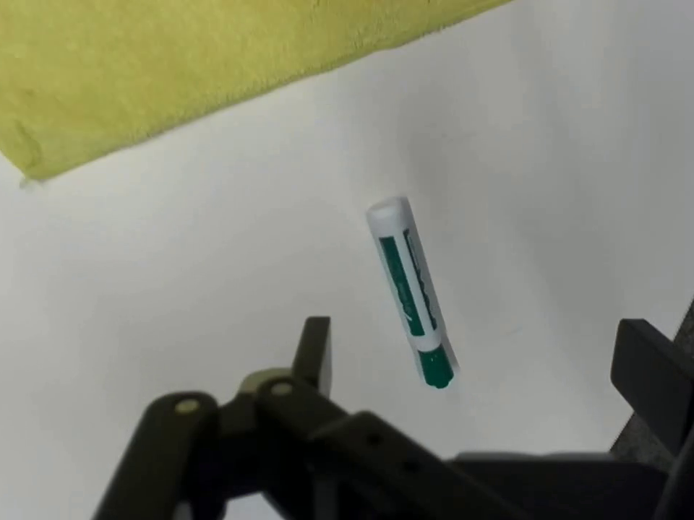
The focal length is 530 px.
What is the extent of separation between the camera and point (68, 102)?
281 mm

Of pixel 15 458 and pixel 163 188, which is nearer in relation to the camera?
pixel 163 188

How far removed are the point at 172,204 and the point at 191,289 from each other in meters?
0.05

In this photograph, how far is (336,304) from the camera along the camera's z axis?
323mm

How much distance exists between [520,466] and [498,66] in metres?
0.25

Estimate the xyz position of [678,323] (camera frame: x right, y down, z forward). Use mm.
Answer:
(214, 41, 332)

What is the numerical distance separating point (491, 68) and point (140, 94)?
187 mm

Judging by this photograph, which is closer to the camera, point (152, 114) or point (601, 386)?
point (152, 114)

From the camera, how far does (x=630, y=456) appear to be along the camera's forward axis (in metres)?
1.30

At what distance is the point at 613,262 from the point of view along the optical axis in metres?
0.32

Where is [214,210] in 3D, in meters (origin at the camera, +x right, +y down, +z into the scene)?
(-0.074, -0.028, 0.304)

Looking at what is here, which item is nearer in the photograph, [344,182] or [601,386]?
[344,182]

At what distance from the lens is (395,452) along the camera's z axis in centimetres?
8.8

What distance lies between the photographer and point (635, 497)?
84 millimetres

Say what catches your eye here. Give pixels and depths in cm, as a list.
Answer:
- yellow cloth (162, 65): 27.9 cm

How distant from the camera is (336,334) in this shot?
1.076ft

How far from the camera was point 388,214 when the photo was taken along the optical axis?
1.004 ft

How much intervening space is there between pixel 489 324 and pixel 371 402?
91 mm
